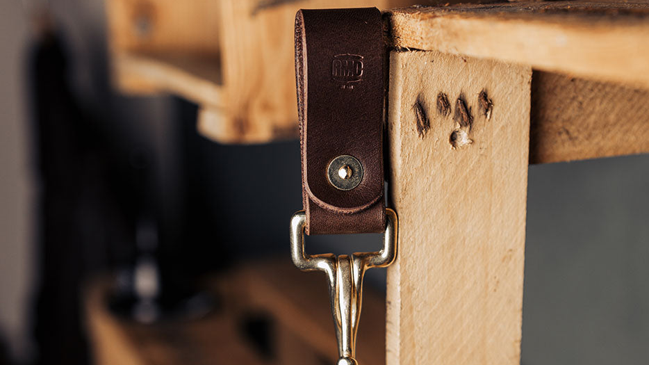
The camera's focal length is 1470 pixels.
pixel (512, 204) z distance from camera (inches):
21.7
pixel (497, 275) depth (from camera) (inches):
21.8
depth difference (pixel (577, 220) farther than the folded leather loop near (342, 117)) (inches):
11.5
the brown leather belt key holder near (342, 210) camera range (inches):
20.8
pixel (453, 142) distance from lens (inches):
21.0
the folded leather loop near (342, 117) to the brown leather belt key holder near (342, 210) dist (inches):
1.3
